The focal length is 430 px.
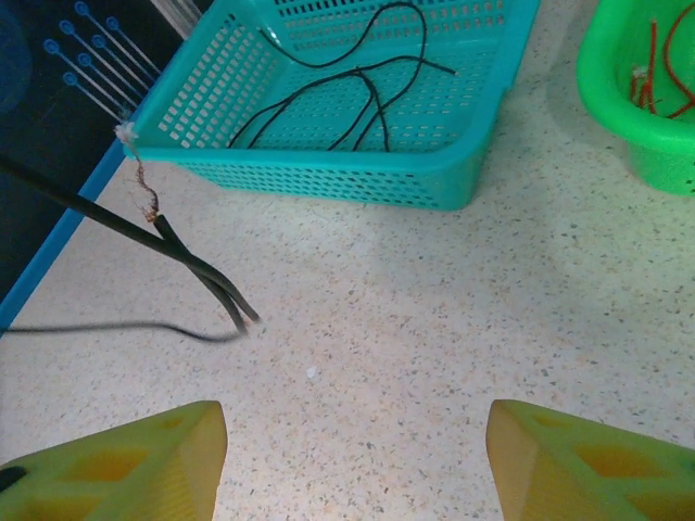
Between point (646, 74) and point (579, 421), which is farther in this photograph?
point (646, 74)

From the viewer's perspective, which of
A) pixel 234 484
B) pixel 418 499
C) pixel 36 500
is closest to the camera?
pixel 36 500

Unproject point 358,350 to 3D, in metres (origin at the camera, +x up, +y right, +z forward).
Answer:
(-0.064, 0.007, 0.322)

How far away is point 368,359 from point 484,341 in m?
0.084

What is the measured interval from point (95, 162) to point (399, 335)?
0.601 meters

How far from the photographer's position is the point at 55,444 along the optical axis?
1.361ft

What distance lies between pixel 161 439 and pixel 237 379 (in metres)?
0.297

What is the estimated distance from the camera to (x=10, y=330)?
54.6 centimetres

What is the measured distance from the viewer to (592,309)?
266mm

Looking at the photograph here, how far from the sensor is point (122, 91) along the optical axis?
2.210 feet

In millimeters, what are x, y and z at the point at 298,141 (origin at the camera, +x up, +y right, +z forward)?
(133, -55, 460)

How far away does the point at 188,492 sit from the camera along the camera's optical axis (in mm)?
76

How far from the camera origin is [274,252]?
0.405m

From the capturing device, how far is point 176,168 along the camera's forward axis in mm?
545

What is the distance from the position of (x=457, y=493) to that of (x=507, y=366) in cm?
8.3

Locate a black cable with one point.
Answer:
(106, 215)

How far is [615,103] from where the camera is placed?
0.216 meters

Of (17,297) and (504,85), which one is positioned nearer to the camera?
(504,85)
